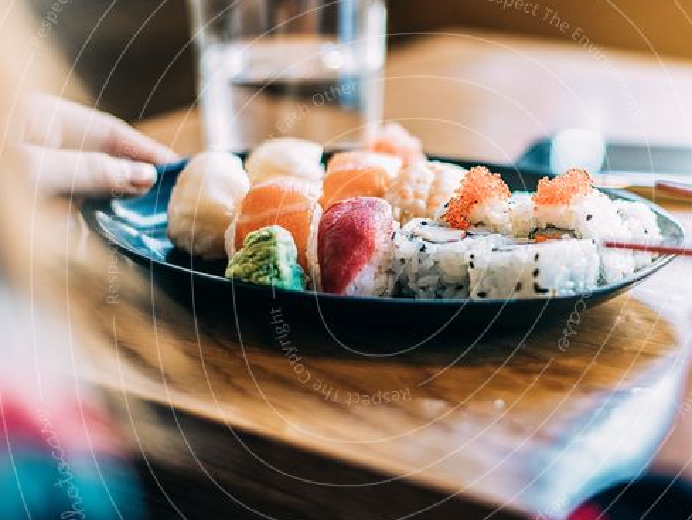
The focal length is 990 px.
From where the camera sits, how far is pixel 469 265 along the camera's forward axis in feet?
1.46

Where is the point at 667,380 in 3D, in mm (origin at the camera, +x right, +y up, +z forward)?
(143, -54, 432)

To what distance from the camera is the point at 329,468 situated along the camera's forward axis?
1.33 feet

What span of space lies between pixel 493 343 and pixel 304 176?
175mm

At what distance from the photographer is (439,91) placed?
0.89m

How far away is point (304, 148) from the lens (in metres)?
0.60

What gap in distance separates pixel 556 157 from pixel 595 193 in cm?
16

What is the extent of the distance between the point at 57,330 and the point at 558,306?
0.24m

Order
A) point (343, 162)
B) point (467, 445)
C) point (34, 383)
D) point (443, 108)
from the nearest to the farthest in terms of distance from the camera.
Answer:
point (467, 445) < point (34, 383) < point (343, 162) < point (443, 108)

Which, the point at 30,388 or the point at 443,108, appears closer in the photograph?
the point at 30,388

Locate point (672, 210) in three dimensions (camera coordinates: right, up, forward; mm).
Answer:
(193, 29, 575)

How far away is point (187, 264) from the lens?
535 mm

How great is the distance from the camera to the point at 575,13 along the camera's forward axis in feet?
2.26

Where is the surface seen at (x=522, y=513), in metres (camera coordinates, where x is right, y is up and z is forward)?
(0.07, -0.10, 0.39)

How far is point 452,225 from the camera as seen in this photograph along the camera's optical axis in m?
0.49

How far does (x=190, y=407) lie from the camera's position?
1.42ft

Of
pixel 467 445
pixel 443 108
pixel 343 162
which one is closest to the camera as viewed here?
pixel 467 445

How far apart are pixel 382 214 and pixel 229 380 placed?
0.36 ft

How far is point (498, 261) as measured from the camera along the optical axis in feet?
1.44

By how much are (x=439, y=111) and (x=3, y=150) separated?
43 cm

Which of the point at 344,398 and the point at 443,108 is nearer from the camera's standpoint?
the point at 344,398

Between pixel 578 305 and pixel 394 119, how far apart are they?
0.40 m

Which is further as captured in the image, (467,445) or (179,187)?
(179,187)
